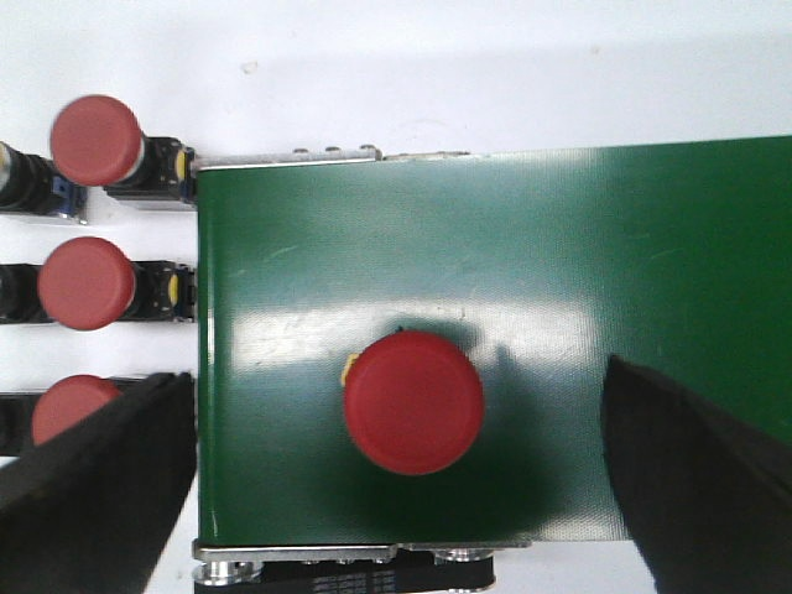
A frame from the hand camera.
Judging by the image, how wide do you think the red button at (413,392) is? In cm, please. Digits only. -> 3.9
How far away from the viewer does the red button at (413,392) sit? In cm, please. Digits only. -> 17.1
